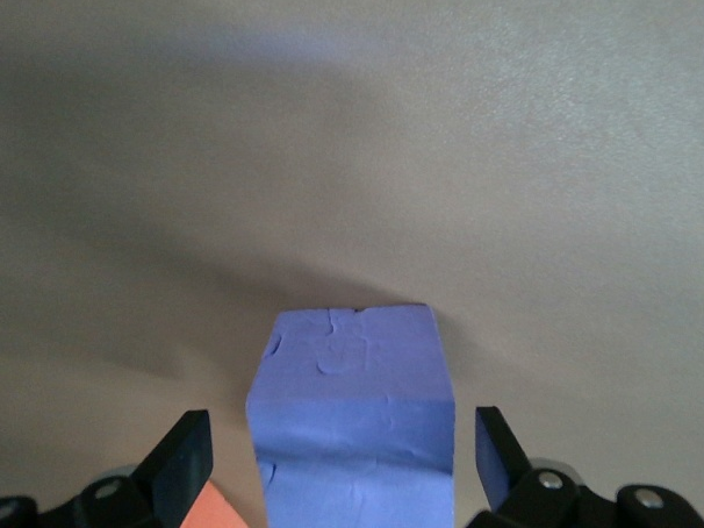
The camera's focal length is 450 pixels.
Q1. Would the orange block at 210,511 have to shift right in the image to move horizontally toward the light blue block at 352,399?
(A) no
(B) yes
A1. B

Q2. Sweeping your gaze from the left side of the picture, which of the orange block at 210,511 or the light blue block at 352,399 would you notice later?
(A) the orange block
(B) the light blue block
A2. B

